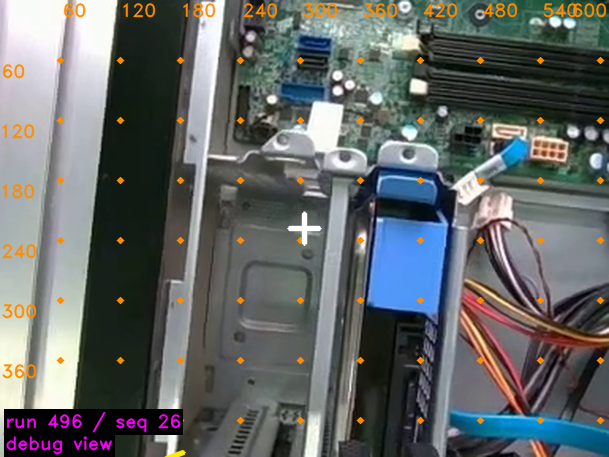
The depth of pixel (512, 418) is 22 cm.
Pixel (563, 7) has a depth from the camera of 32 cm.
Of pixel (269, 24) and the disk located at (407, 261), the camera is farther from pixel (269, 24).
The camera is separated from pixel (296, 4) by 32 cm.
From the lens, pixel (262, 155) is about 19 cm away.
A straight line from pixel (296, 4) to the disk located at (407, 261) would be 19 cm long.
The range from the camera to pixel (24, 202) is 35 cm.
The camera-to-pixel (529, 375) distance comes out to 27 cm.
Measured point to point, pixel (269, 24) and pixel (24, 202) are 16 cm apart.
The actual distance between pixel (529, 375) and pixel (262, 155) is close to 16 cm.
